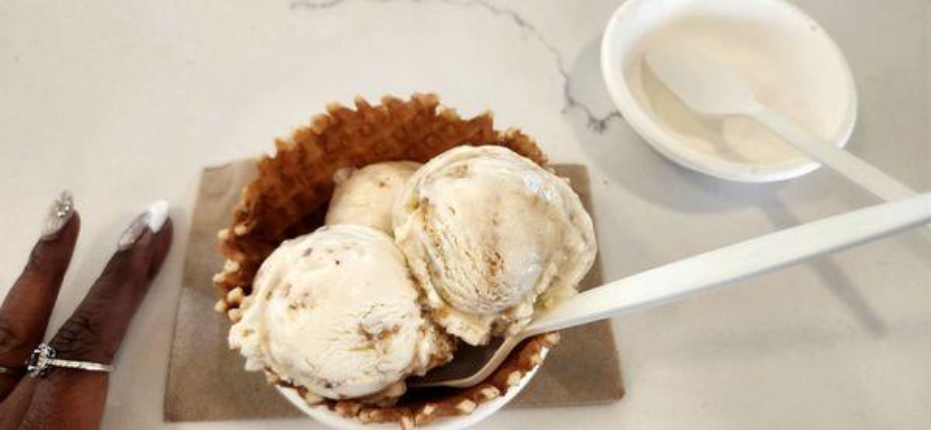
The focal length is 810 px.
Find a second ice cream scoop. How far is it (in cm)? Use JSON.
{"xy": [339, 315], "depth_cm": 22.4}
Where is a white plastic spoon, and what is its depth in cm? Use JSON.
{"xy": [742, 101], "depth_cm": 32.5}
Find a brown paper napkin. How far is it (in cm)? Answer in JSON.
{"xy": [252, 396], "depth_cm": 27.9}
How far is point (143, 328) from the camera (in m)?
0.292
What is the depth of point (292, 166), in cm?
27.6
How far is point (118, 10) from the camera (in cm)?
36.1
